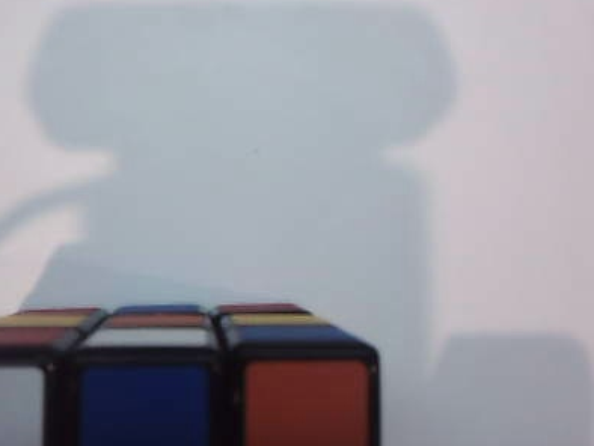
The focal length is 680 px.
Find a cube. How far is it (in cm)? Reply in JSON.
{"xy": [305, 377], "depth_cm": 8.1}
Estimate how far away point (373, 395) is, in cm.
8.2
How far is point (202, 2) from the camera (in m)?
0.140
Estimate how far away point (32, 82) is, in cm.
13.7
